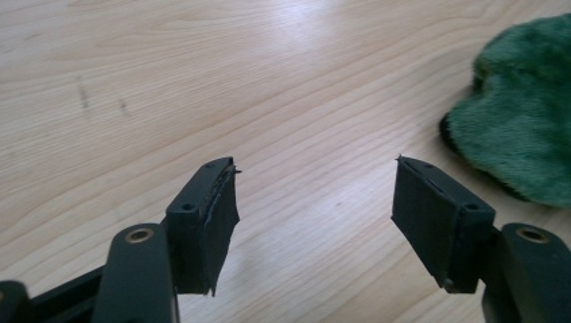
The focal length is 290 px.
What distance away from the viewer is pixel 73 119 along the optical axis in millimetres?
178

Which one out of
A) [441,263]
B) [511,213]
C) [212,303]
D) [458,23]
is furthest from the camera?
[458,23]

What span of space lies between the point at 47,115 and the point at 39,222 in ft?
0.23

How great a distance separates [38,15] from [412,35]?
0.29 meters

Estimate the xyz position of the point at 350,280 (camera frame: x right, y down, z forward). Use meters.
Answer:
(0.032, 0.058, 0.141)

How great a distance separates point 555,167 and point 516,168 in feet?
0.06

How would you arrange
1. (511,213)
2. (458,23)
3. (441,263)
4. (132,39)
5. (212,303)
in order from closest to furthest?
(441,263) → (212,303) → (511,213) → (132,39) → (458,23)

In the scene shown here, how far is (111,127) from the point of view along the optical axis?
0.18 meters

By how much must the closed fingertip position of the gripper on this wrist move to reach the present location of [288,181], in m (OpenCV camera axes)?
(-0.008, 0.009, 0.053)

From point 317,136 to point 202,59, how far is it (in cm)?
10.0

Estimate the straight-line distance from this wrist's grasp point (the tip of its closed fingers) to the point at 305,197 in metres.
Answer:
0.05

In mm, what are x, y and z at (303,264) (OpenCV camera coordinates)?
(9, 51, 144)

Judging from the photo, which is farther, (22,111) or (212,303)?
(22,111)

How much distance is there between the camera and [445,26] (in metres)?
0.24

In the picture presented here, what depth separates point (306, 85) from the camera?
0.20m

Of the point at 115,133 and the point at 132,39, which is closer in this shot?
the point at 115,133

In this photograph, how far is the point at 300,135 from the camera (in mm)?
180

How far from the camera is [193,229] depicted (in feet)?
0.22

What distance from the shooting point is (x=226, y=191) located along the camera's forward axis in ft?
0.29

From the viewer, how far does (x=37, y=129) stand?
173 mm

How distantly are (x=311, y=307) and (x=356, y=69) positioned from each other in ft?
0.52

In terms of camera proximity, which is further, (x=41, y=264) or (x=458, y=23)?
(x=458, y=23)

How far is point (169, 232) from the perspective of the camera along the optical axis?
2.72 inches

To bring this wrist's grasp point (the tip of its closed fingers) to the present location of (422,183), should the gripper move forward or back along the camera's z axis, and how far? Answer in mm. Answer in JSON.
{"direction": "back", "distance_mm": 28}

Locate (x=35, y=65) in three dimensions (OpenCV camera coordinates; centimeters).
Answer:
(-16.9, -6.5, 19.7)

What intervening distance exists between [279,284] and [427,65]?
0.604 feet

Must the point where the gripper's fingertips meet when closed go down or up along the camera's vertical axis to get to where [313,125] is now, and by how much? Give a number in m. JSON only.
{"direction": "up", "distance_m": 0.024}
